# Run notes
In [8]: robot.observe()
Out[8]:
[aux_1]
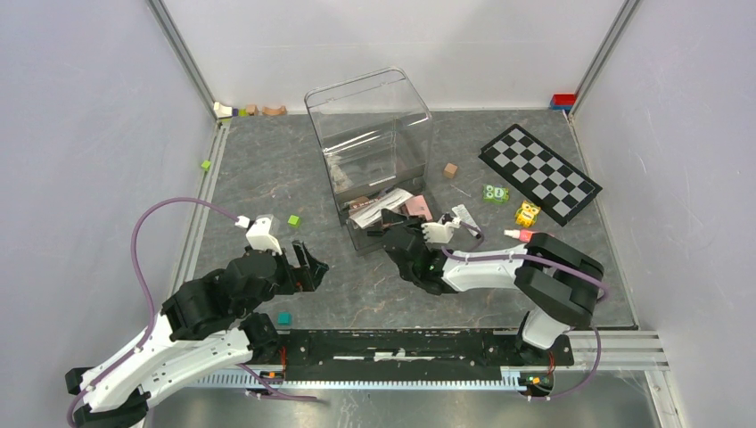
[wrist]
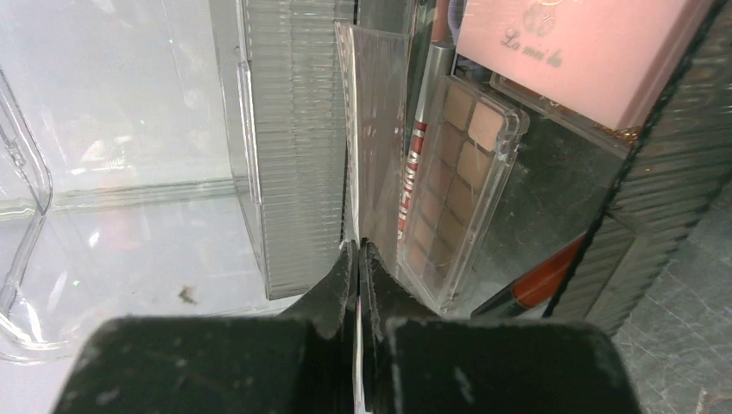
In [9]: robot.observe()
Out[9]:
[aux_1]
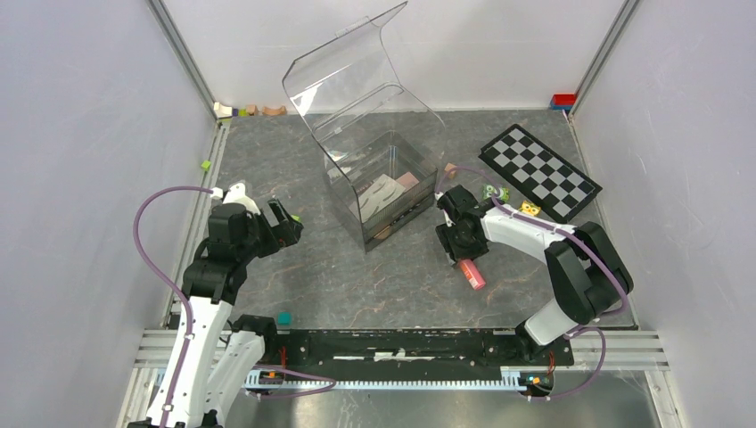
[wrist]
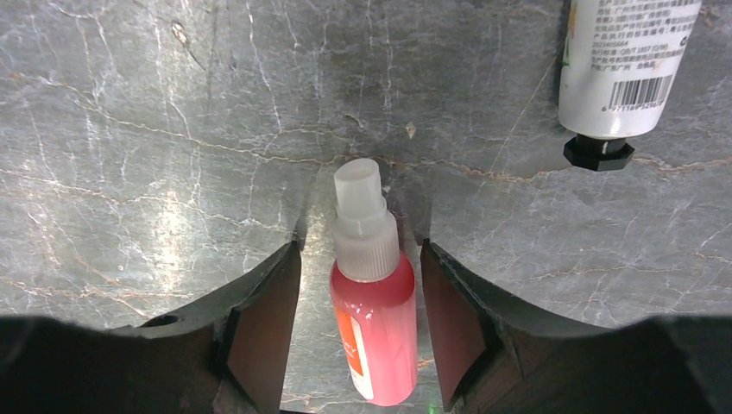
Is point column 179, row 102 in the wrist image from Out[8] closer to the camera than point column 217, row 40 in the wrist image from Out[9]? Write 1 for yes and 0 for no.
0

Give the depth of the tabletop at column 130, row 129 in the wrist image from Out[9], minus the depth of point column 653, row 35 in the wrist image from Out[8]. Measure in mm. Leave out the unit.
32

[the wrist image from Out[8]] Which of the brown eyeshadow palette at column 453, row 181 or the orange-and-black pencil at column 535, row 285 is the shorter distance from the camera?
orange-and-black pencil

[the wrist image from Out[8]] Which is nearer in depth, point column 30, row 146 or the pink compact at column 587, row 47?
pink compact at column 587, row 47

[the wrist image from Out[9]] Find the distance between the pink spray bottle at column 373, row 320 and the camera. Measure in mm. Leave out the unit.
135

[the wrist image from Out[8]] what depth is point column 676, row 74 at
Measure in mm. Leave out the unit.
66

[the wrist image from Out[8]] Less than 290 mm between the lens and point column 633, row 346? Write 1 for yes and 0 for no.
1

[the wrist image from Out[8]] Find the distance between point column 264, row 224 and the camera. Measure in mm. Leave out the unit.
206

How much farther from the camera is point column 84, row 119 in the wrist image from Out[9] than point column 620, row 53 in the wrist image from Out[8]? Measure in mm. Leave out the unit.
23

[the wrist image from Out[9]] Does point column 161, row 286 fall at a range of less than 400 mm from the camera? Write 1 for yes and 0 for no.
1

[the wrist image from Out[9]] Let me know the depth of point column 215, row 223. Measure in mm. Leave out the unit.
146

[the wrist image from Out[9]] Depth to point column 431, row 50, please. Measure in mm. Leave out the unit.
107

